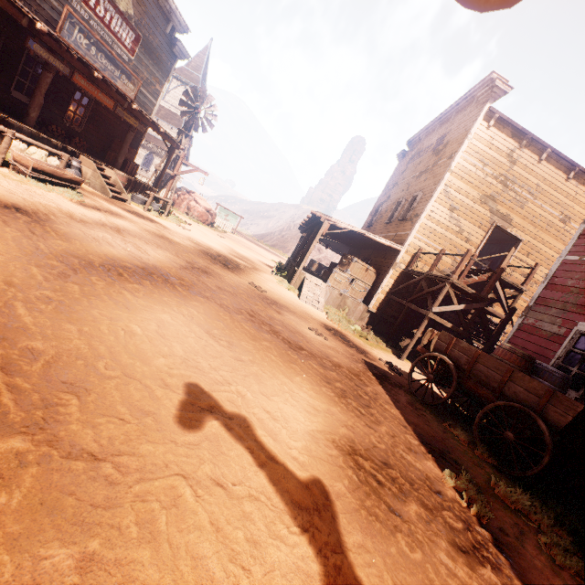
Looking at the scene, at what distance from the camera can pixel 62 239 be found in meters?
4.66

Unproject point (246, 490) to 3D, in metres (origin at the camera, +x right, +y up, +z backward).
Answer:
(-0.31, -1.34, -1.98)

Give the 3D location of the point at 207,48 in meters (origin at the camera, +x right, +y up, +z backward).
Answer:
(-10.49, 30.22, -36.28)

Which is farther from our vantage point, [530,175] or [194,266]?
[530,175]

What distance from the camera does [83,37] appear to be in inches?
367

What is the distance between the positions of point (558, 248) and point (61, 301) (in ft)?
61.9

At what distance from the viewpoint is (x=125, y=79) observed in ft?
37.2

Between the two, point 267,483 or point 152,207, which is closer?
point 267,483

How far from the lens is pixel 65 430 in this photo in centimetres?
175

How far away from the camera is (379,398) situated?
5.34 m

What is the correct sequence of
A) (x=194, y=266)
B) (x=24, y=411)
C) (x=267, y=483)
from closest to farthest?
(x=24, y=411) → (x=267, y=483) → (x=194, y=266)

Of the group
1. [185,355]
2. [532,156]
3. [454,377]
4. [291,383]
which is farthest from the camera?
[532,156]

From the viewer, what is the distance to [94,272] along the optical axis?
4.11 m

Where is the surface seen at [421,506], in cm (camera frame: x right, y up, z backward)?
(128, -211, -288)

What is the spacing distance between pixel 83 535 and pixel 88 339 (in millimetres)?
1754

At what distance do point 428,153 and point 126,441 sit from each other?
19.9 metres

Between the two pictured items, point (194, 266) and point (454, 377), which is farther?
point (194, 266)

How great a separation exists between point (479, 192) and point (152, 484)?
16.1 meters

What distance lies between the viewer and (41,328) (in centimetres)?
249

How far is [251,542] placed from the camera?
1.69 meters

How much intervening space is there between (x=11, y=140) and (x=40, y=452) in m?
8.90

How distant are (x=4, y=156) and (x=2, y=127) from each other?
645 mm

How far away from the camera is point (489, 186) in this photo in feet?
44.1
